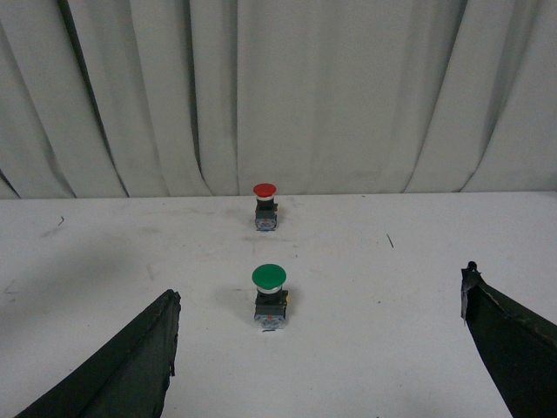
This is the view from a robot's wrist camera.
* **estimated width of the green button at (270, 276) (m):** 0.04
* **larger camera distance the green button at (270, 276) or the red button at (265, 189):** red button
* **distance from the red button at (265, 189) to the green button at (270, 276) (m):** 0.21
